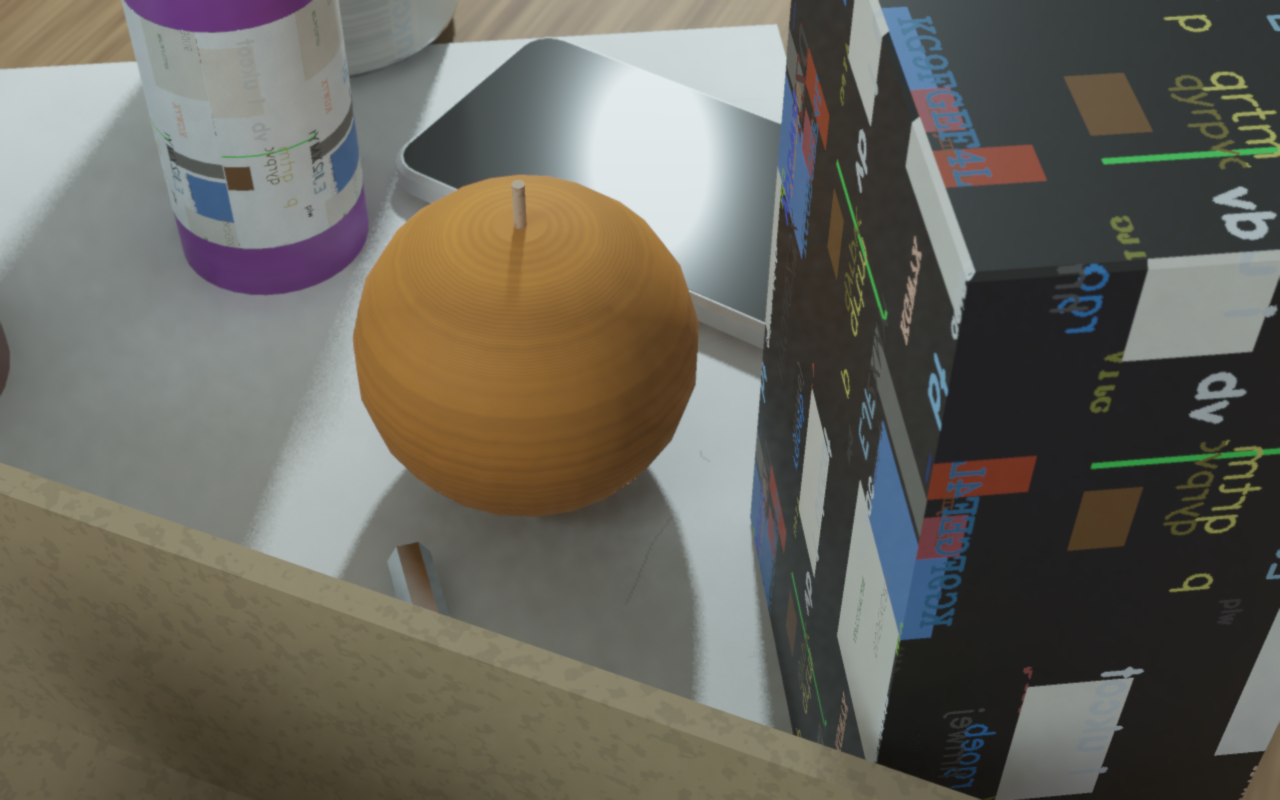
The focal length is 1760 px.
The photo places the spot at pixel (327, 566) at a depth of 366 millimeters.
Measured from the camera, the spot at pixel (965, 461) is 211 millimeters away.
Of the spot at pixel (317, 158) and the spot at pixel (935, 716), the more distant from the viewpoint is the spot at pixel (317, 158).
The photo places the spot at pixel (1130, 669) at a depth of 248 millimeters.
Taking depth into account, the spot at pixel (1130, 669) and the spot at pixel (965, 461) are 57 millimeters apart.
